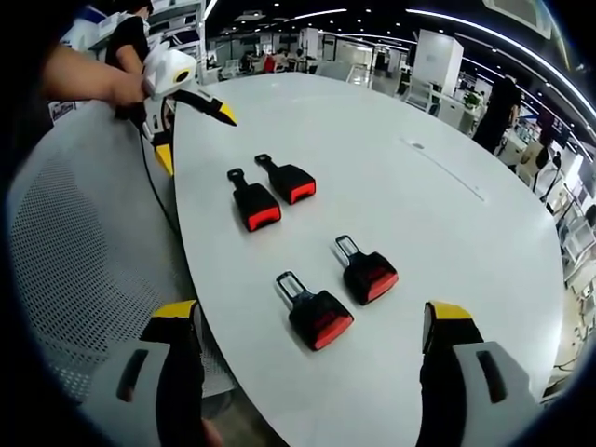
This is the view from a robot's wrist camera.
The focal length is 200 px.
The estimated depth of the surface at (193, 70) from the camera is 18.8 cm.
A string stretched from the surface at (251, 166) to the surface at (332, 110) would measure 43.9 cm.
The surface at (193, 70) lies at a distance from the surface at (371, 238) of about 36.3 cm.
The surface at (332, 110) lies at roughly 62.1 cm from the camera.
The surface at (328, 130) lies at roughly 49.2 cm from the camera.
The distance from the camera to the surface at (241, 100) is 72.3 cm.
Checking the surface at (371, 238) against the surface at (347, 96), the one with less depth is the surface at (371, 238).
